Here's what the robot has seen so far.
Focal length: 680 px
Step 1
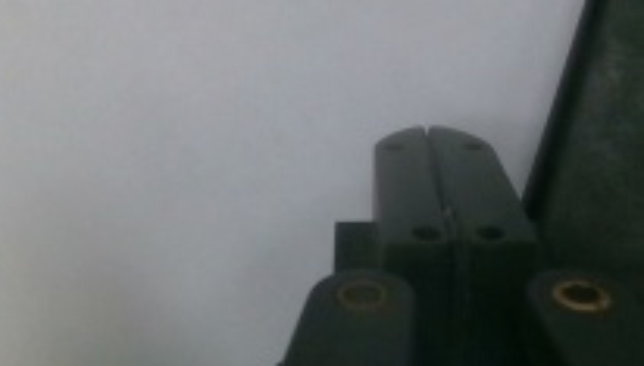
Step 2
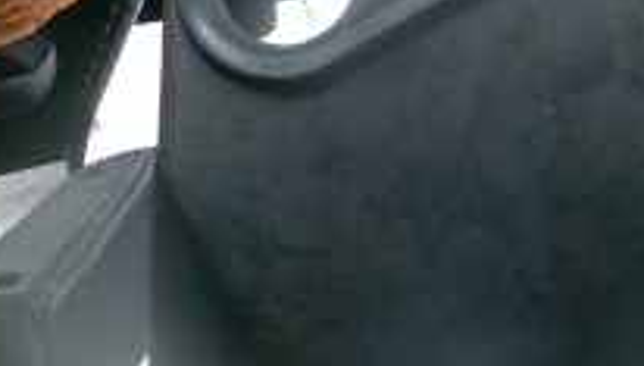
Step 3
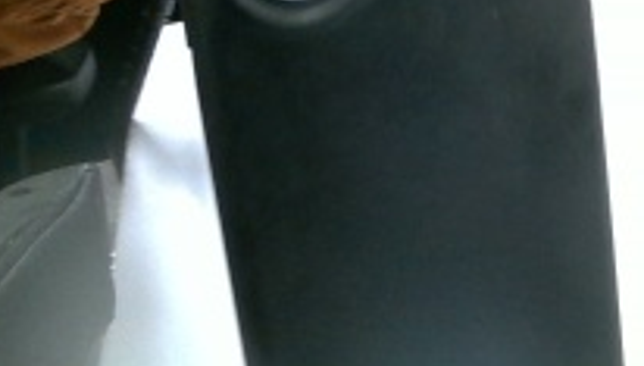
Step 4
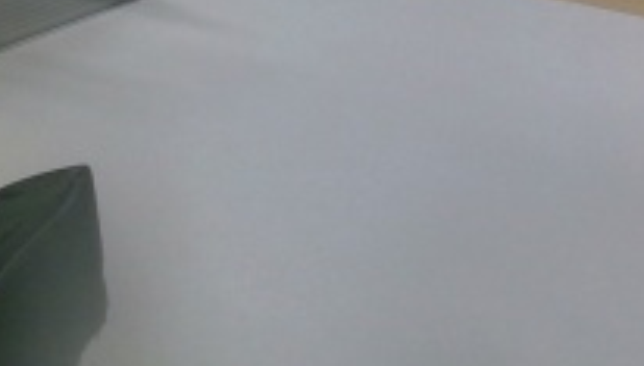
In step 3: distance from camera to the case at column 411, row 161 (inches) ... 4.6
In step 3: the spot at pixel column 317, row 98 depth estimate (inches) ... 4.4
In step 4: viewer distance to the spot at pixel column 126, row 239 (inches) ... 9.9
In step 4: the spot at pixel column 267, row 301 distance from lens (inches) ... 8.8
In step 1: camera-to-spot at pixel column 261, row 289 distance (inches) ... 4.9
